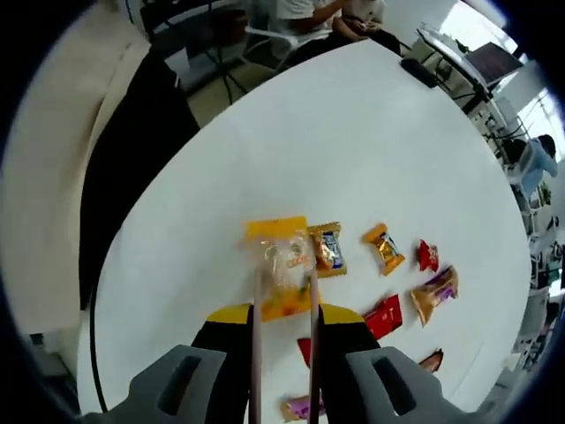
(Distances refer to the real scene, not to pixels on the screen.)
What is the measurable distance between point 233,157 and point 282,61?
86.1 cm

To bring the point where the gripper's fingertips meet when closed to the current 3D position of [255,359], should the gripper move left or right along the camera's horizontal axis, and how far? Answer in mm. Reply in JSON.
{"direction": "left", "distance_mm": 24}

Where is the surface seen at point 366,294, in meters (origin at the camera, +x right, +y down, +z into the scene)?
(0.071, 0.066, 0.143)

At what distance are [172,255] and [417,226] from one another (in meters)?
0.24

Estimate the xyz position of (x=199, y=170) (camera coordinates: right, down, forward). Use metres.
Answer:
(-0.079, -0.045, 0.155)

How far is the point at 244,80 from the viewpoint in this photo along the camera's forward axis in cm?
96.1

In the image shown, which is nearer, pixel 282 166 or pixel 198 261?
pixel 198 261

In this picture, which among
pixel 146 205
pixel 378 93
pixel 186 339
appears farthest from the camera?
pixel 378 93

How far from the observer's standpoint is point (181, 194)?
149mm

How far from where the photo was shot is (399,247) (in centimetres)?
15.5

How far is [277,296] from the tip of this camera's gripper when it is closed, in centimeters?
2.1

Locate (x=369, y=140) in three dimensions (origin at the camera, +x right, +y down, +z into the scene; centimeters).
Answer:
(9.3, -8.7, 18.0)

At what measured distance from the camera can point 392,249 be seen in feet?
0.47

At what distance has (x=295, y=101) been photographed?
0.18 meters

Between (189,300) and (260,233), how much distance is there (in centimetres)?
8.5

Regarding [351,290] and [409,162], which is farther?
[409,162]

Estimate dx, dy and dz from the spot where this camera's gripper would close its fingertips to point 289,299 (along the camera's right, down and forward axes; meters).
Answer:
(-0.009, -0.001, -0.010)

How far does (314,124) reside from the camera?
177 mm

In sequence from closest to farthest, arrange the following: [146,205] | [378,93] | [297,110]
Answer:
1. [146,205]
2. [297,110]
3. [378,93]

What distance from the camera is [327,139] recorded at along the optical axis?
0.17 meters

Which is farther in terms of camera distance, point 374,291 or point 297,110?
point 297,110

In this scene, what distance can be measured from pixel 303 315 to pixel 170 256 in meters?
0.12

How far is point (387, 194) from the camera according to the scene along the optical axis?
0.545ft

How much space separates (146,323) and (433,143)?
1.363ft

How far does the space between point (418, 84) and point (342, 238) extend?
0.40 meters

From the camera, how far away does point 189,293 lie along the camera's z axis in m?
0.13

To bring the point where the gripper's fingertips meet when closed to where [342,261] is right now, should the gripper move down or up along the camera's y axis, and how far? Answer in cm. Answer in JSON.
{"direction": "up", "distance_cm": 2.1}
